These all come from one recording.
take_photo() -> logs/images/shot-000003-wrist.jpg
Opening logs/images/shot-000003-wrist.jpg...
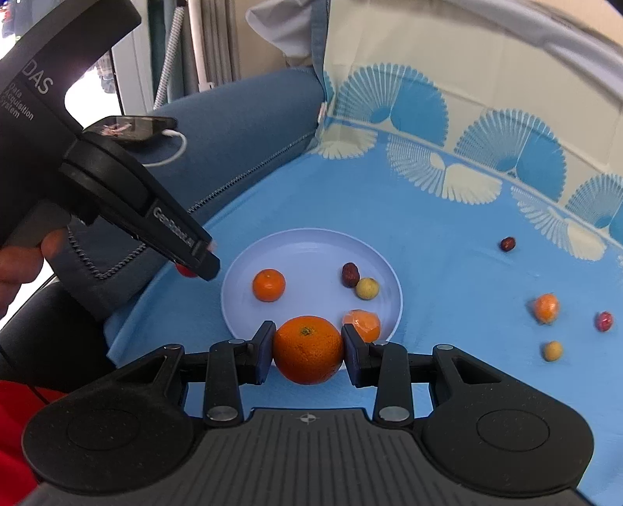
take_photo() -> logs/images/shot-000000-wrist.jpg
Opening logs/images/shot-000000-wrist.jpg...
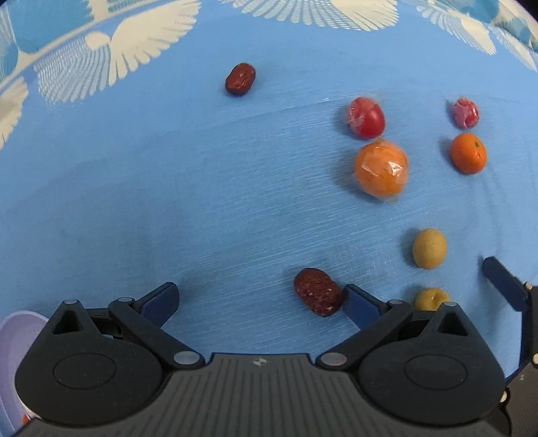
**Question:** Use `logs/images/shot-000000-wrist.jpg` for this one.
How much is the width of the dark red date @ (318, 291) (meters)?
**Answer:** ~0.021 m

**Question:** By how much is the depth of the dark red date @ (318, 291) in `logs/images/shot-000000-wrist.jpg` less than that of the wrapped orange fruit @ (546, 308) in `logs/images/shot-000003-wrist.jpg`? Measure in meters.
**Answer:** 0.152 m

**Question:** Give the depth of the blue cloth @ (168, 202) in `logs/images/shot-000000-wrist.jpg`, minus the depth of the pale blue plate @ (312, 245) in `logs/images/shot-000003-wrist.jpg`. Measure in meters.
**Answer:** -0.214 m

